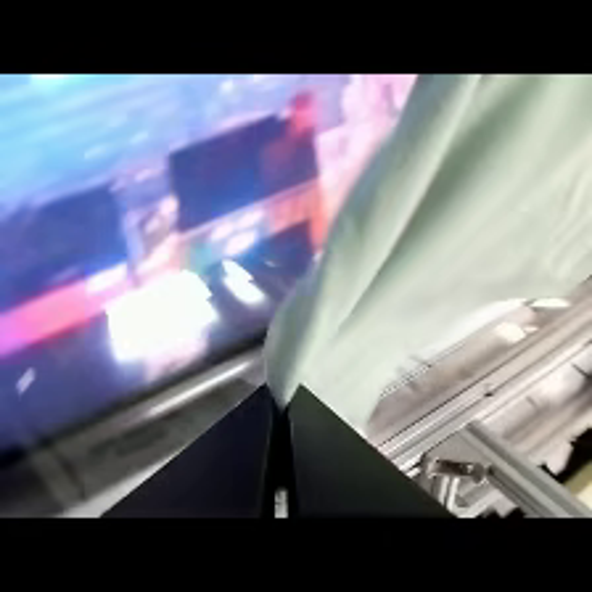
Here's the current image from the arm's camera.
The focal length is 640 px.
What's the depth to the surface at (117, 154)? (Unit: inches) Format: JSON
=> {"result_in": 7.4}
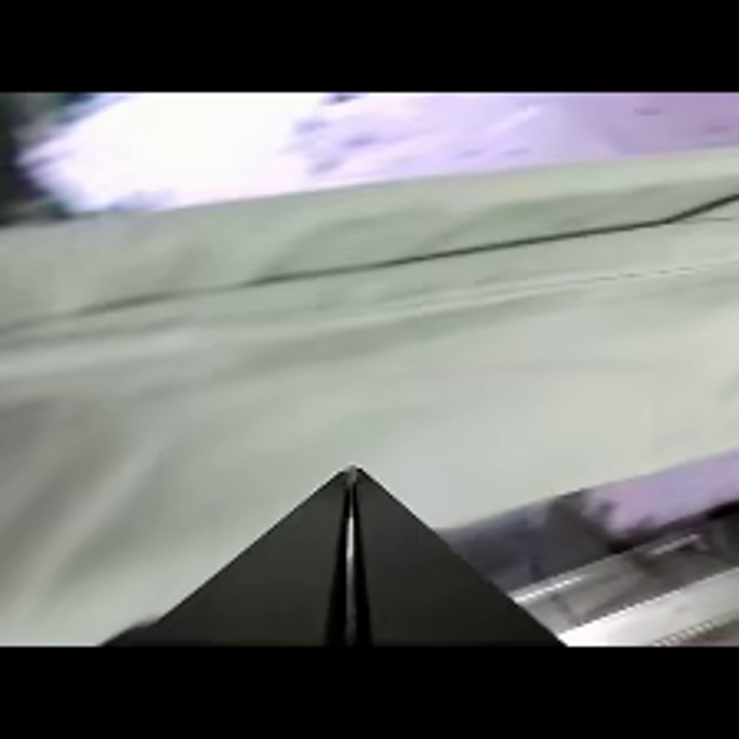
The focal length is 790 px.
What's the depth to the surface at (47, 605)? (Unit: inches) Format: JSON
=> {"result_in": 12.0}
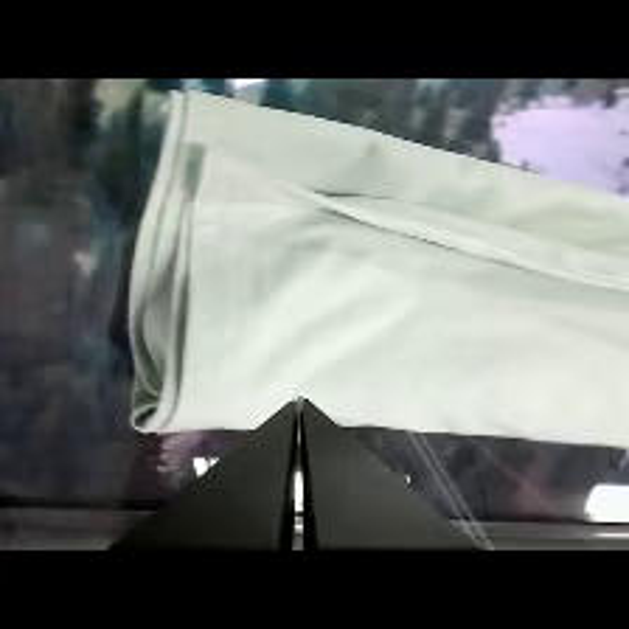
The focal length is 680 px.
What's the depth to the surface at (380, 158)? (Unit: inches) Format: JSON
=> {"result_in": 11.5}
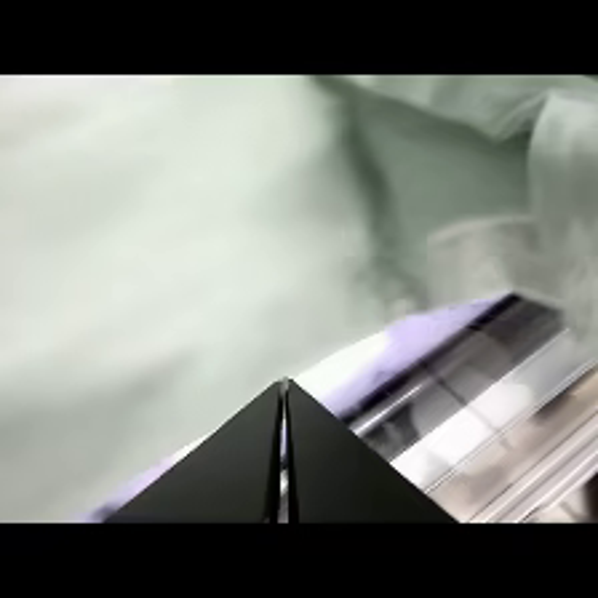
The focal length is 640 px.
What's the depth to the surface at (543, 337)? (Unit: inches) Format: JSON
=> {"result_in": 13.6}
